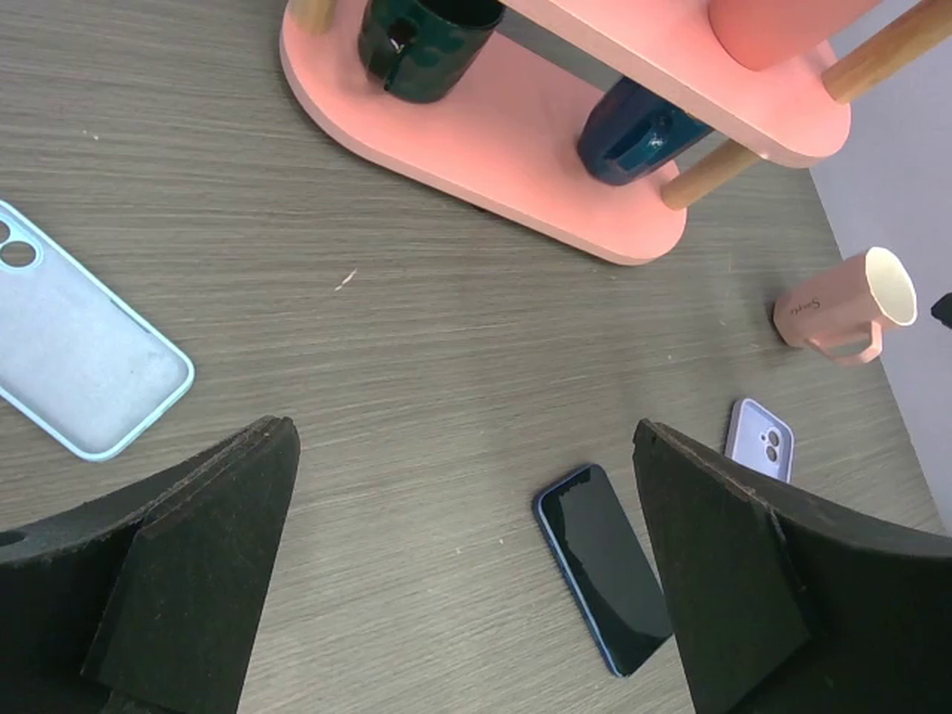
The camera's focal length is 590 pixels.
the light-blue case at (82, 357) distance along gripper axis: 12.6 centimetres
the light-blue case at (82, 357) left or right of hand: left
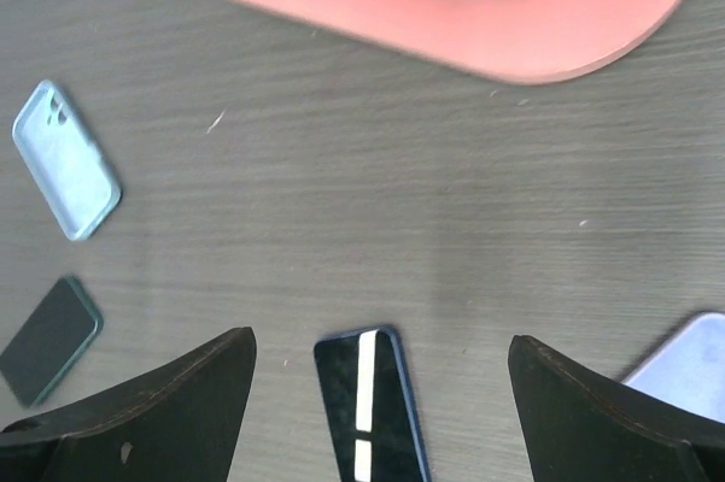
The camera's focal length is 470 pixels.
the phone at (372, 424) distance along gripper axis: 6.7 centimetres
the lavender case at (706, 378) left or right of hand: right
